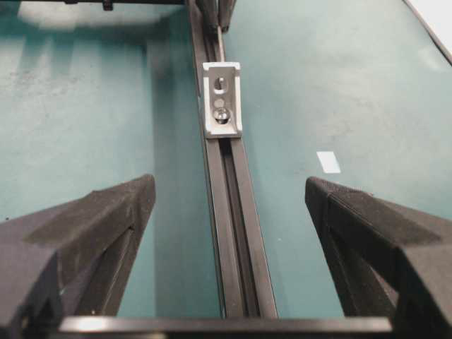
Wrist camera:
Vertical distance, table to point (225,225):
1.4 inches.
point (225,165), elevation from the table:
1.3 inches.
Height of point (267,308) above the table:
1.4 inches.
